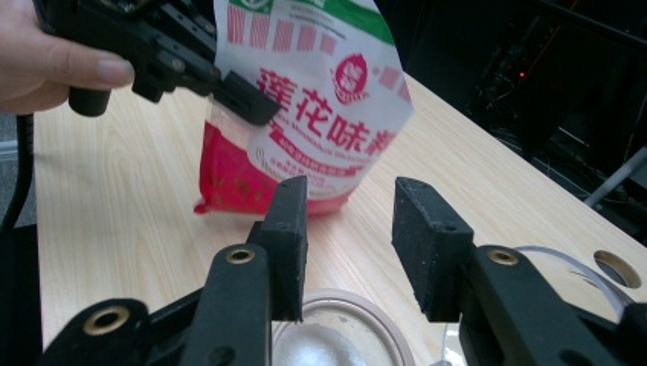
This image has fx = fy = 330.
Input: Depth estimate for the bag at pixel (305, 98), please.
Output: The z-distance from the camera to the bag at pixel (305, 98) is 8.3 inches.
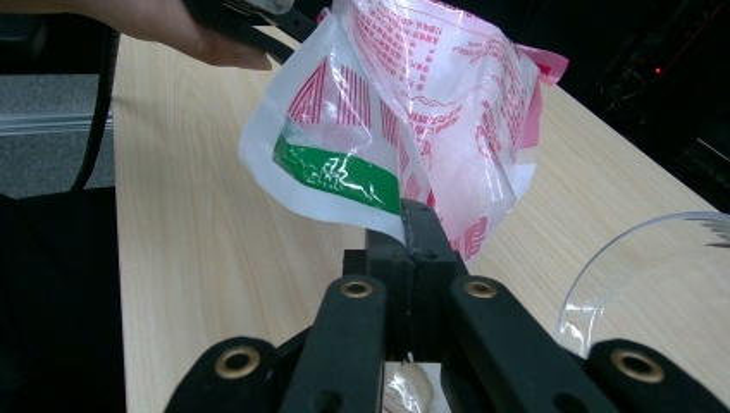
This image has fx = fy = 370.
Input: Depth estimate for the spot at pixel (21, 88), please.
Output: The z-distance from the camera to the spot at pixel (21, 88) is 46.7 inches.
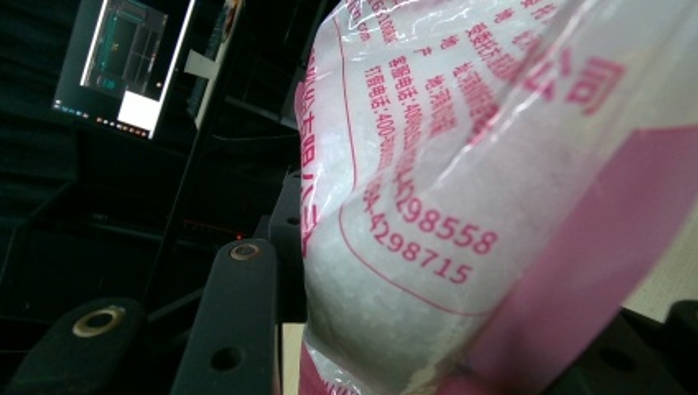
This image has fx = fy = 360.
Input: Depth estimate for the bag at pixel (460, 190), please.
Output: The z-distance from the camera to the bag at pixel (460, 190) is 2.2 inches.
